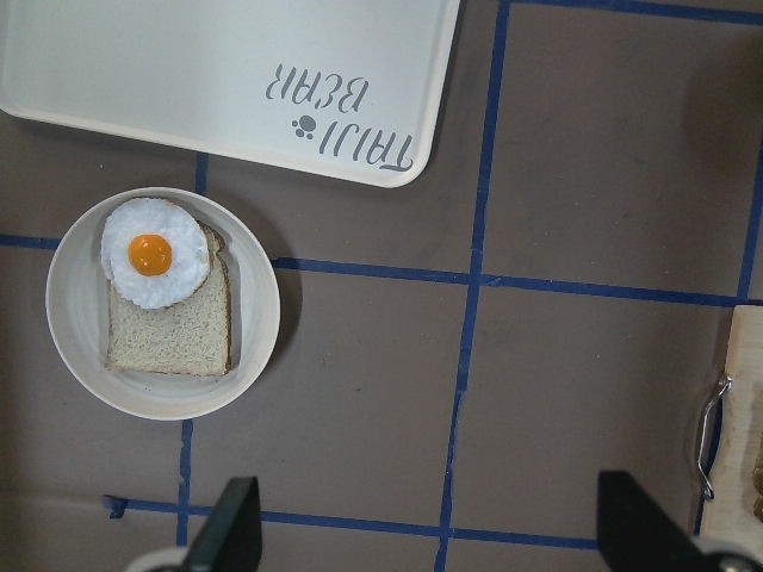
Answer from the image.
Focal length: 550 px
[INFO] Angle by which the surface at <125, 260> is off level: 14°
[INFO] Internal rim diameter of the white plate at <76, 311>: 18.7cm
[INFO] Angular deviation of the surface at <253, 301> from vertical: 61°
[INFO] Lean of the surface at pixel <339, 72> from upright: 90°
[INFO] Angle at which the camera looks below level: 83°
